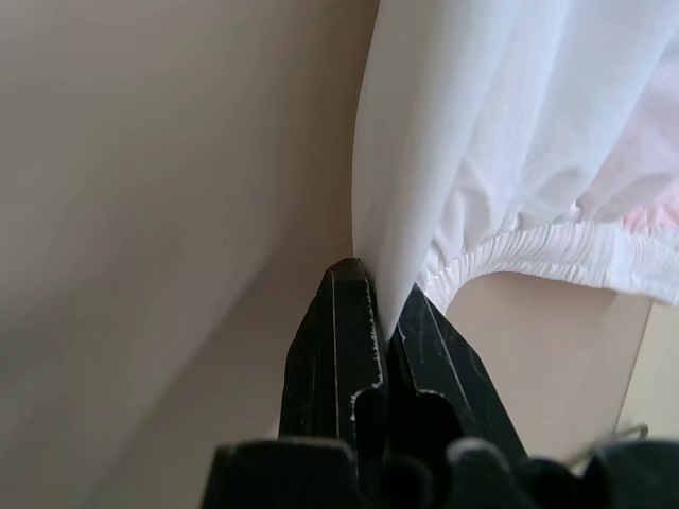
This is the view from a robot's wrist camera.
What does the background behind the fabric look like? The background is a plain, smooth beige surface with soft shadows.
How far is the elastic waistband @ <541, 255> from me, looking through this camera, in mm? 134 millimetres
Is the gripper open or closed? Closed, pinching fabric.
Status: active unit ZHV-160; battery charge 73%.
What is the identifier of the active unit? ZHV-160
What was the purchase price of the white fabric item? The photo cannot show that.
